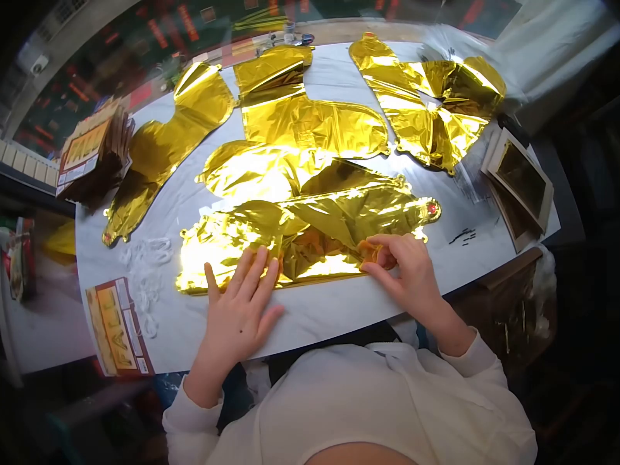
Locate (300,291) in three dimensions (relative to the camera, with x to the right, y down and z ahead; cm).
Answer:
(-1.5, 8.8, 34.7)

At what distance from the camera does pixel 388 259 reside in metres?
0.34

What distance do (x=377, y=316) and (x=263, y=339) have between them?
0.17m

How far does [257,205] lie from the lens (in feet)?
1.23

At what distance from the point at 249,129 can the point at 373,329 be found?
0.48 m

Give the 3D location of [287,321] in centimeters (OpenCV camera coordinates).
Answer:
(-3.6, 13.3, 34.2)

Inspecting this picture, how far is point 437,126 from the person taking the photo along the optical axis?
1.275ft

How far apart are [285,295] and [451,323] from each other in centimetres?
24.8

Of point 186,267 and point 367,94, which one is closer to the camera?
point 186,267

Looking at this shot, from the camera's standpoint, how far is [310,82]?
0.43 meters

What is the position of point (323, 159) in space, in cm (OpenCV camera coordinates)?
(2.1, -11.9, 37.4)

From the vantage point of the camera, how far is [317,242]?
1.159ft

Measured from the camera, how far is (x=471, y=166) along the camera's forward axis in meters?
0.38

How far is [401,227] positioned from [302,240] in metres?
0.16

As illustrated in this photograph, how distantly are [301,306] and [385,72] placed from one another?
1.651 feet

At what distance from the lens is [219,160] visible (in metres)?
0.39

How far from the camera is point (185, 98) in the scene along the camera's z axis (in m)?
0.42

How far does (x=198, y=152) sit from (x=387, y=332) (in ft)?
1.79

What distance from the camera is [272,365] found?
0.47 m

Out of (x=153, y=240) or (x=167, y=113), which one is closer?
(x=153, y=240)
